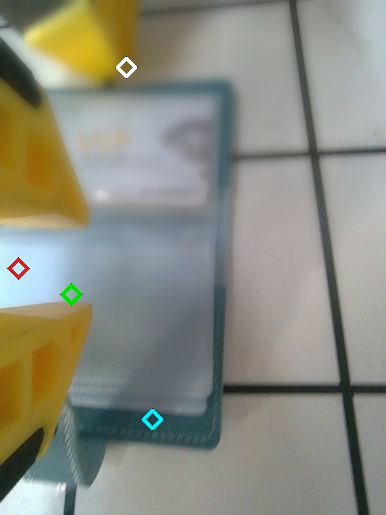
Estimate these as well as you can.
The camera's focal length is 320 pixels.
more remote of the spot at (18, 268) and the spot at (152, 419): The spot at (18, 268).
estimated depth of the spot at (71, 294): 12.6 cm.
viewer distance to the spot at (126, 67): 17.0 cm.
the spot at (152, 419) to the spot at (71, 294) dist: 5.6 cm.
